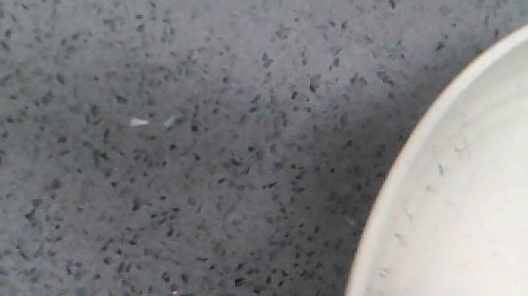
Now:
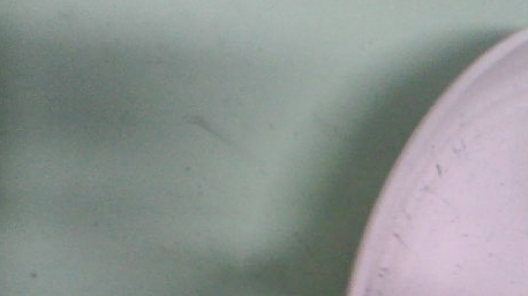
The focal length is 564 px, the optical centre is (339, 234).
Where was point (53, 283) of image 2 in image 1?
out of view
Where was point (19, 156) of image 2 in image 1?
out of view
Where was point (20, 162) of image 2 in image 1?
out of view
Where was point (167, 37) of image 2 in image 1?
out of view
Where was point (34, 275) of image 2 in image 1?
out of view
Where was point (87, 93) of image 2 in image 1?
out of view
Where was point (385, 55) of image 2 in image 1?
out of view
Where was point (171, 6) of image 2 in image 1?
out of view
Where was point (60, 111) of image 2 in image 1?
out of view
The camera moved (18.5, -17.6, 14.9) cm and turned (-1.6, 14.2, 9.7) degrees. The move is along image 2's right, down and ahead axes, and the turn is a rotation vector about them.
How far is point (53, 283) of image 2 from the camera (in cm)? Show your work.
Match in image 1: out of view, so can't triangulate
Depth ≈ 12.7 cm
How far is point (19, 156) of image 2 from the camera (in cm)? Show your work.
Match in image 1: out of view, so can't triangulate
Depth ≈ 12.7 cm
